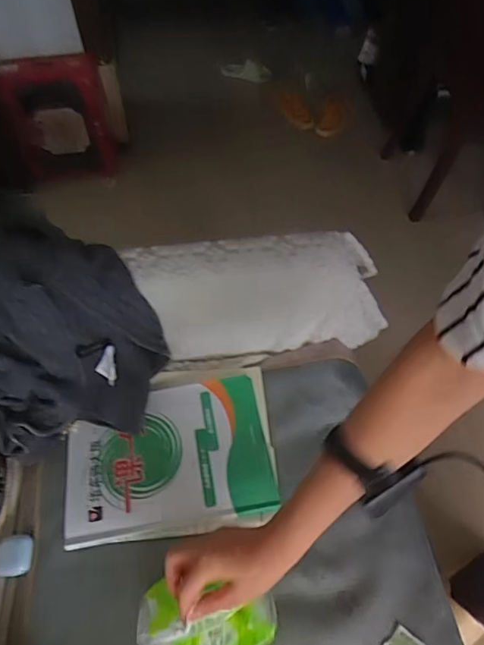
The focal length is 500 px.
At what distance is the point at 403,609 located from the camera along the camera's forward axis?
0.63 m

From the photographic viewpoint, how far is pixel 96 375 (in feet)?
2.46

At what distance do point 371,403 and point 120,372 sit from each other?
0.43m

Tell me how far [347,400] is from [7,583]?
539 millimetres

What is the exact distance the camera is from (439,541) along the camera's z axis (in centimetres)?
105.2

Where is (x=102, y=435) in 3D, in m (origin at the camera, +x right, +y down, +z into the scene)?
(-0.210, 0.169, 0.750)

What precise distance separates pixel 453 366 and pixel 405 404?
0.05m

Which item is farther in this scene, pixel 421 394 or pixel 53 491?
pixel 53 491

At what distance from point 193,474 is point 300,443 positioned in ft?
0.55

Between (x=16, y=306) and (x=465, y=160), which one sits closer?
(x=16, y=306)

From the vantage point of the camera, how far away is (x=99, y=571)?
637 millimetres

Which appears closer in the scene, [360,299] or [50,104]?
[360,299]

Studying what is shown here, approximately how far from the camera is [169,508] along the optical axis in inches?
26.70

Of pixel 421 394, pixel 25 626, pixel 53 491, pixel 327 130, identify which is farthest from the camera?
pixel 327 130

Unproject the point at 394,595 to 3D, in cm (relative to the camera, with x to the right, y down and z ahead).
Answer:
(19.4, 34.8, 63.7)

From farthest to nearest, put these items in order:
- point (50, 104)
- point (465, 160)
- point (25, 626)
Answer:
point (50, 104)
point (465, 160)
point (25, 626)

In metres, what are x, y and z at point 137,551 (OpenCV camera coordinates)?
(-0.137, 0.300, 0.656)

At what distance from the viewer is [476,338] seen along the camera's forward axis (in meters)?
0.34

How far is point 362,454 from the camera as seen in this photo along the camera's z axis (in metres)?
0.45

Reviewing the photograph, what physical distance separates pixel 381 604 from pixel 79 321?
0.55m

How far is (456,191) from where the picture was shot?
5.614 ft

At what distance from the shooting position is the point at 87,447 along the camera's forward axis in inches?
29.21

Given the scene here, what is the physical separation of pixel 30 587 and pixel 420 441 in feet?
1.78
